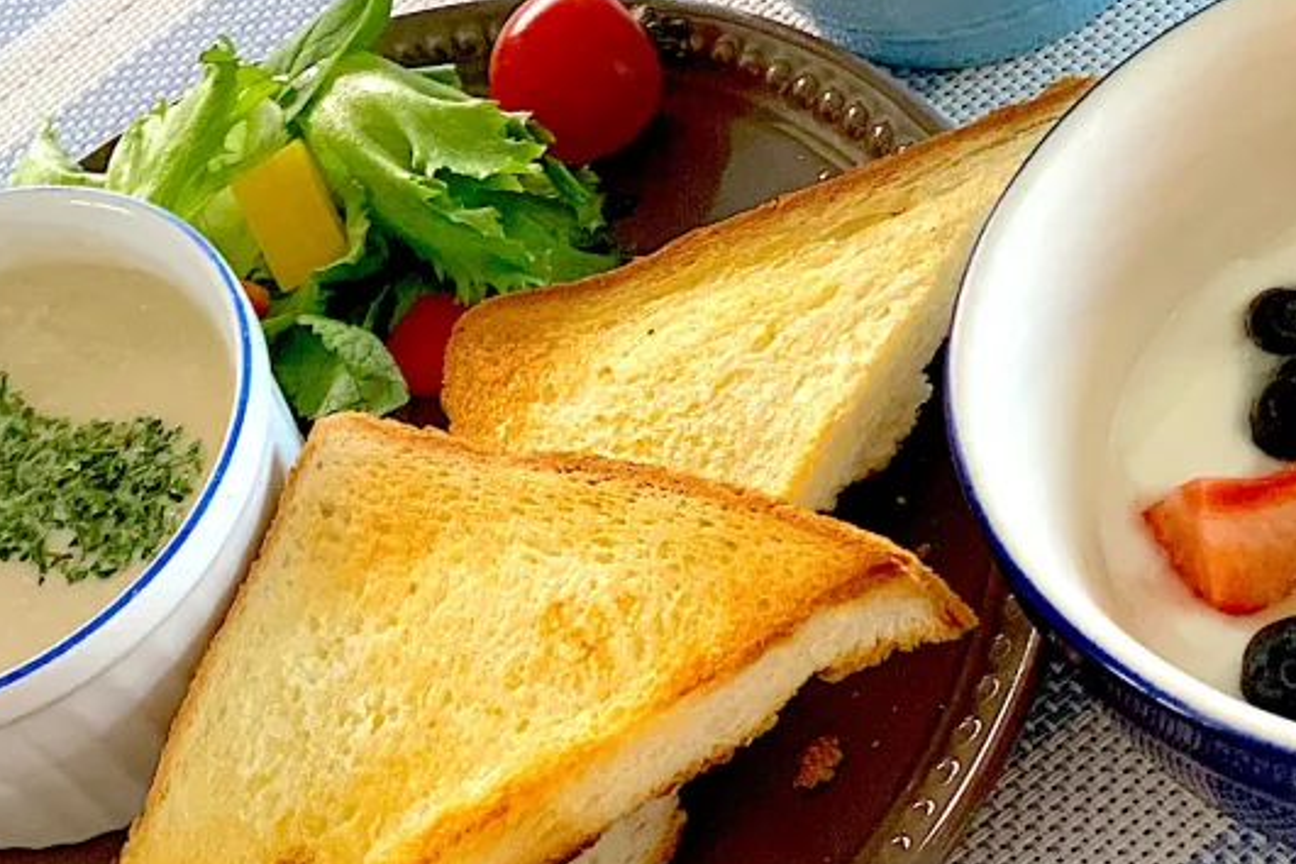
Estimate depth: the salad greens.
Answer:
approx. 0.535 meters
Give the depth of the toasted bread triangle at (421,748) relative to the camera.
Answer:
approx. 0.469 meters
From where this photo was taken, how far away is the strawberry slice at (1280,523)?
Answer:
approx. 0.401 meters
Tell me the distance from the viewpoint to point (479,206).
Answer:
approx. 0.529 meters
